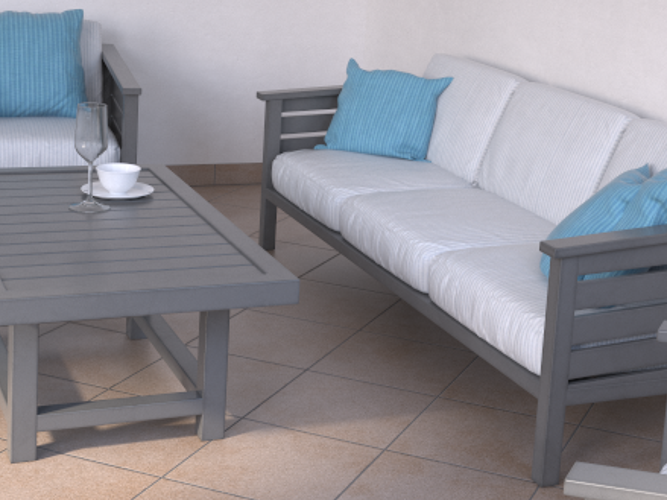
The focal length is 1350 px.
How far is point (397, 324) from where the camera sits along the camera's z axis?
435 cm

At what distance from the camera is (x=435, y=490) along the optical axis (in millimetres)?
3211

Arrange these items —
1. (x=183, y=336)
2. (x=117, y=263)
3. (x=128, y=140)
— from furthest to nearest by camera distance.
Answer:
(x=128, y=140), (x=183, y=336), (x=117, y=263)

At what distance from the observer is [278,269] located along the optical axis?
126 inches

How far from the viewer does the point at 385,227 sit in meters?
4.04

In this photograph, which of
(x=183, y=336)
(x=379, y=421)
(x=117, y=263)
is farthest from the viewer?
(x=183, y=336)

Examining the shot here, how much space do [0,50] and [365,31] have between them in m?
1.75

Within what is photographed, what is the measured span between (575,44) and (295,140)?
1.15 meters

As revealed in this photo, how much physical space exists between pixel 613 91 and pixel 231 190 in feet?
7.21

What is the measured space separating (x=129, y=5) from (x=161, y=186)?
77.0 inches

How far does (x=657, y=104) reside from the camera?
4.07 m

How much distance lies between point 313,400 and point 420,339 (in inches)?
24.4

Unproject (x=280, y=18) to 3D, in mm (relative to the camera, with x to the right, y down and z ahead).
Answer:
(-238, -1031, 5973)

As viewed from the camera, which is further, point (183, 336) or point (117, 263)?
point (183, 336)

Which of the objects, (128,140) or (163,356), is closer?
(163,356)

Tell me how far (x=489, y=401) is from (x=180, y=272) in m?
1.05

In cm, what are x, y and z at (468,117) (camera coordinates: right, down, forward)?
(47, -46, 465)

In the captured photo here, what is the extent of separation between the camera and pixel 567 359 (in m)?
3.17

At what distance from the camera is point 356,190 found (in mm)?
4436

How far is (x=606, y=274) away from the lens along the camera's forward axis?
3.29 m

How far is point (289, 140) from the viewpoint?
505cm

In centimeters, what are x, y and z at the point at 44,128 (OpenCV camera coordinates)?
(-107, -45, 502)

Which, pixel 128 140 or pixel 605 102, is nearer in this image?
pixel 605 102
